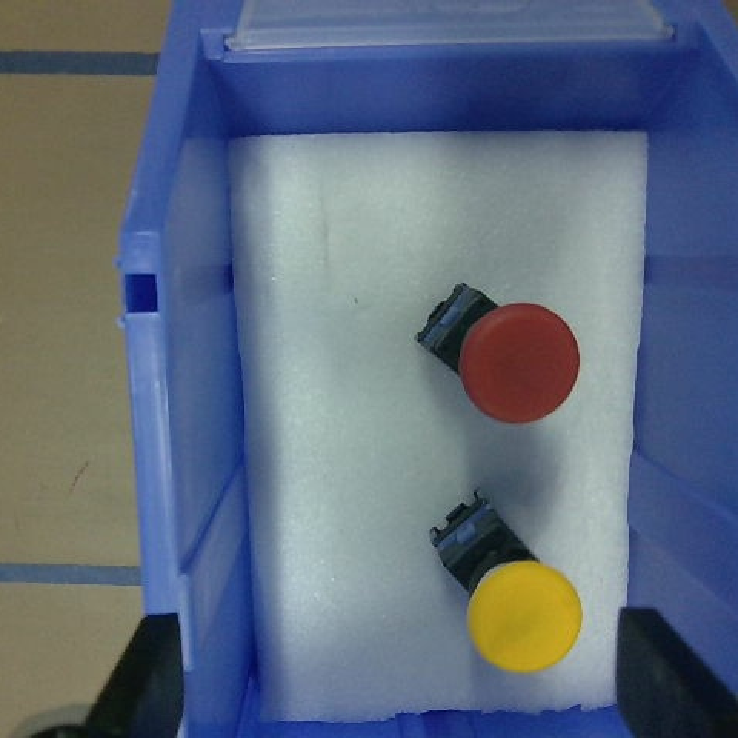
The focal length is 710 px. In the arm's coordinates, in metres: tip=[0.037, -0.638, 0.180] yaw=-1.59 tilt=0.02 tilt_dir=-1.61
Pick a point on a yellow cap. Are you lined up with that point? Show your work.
Yellow cap: at (526, 611)
Where the gripper would land: (362, 464)
Gap right in the image ≈ 0.051 m
Gap up in the image ≈ -0.031 m
Image right, in the arm's axes = (cos(yaw), sin(yaw)) = (cos(-1.59), sin(-1.59)) = (-0.019, -1.000)
Image up, in the arm's axes = (-sin(yaw), cos(yaw)) = (1.000, -0.019)
Move = gap right × image right + gap up × image up = 0.051 × (-0.019, -1.000) + (-0.031) × (1.000, -0.019) = (-0.032, -0.050) m
New position = tip + move = (0.037, -0.638) + (-0.032, -0.050) = (0.005, -0.688) m
Distance to move = √((-0.032)² + (-0.050)²) = 0.059 m
Lined up (within 0.02 m)? 0.059 ≥ 0.02, so no
